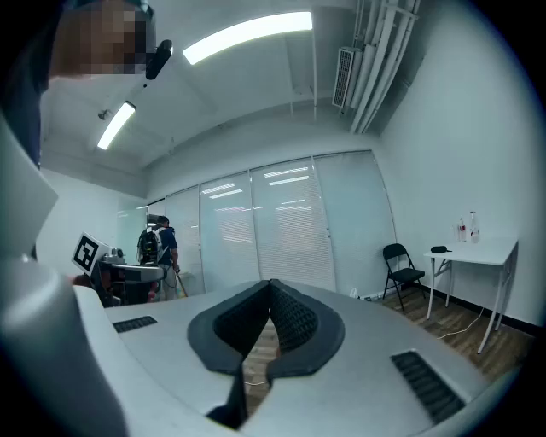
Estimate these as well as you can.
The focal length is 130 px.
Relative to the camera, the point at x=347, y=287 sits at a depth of 5.3 feet.
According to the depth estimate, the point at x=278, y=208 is 6.6 feet from the camera.
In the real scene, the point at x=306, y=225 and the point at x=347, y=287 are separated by 3.7 feet, point to point.
